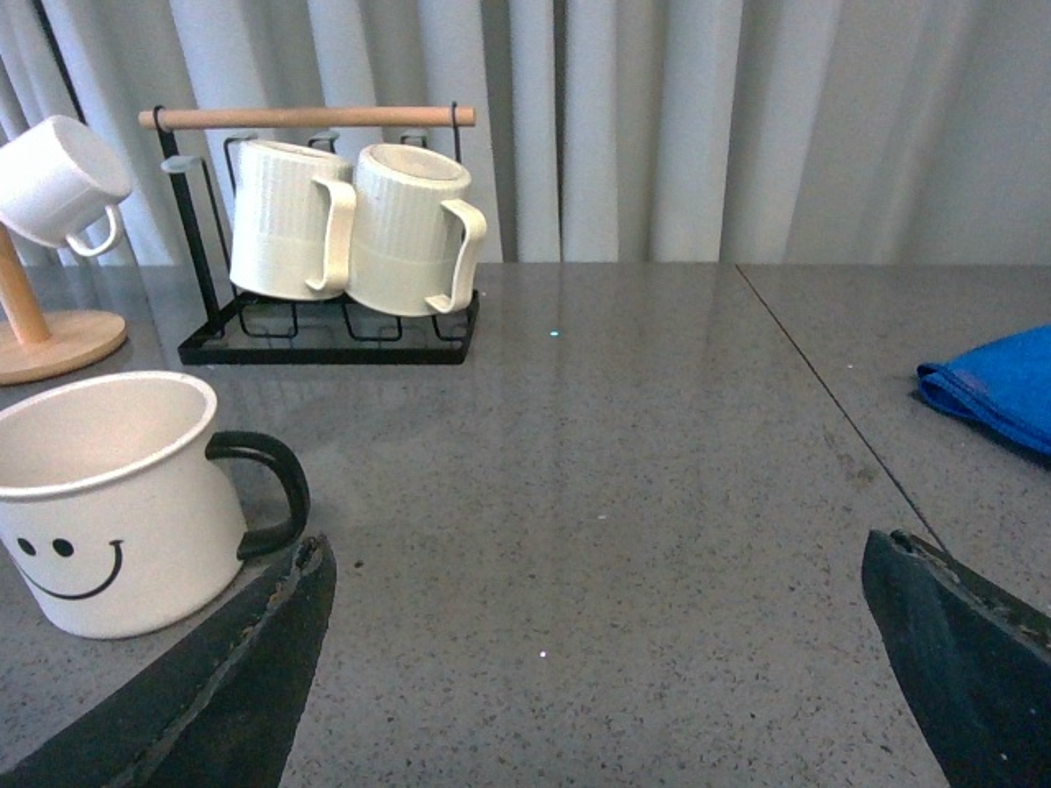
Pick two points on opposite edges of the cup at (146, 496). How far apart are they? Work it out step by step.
Actual size ≈ 11.7 cm
Edge pixels: (88, 379), (201, 604)
Size in the image = √((201 − 88)² + (604 − 379)²) = 252 px
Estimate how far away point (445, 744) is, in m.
0.238
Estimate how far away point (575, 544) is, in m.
0.328
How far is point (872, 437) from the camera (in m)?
0.406
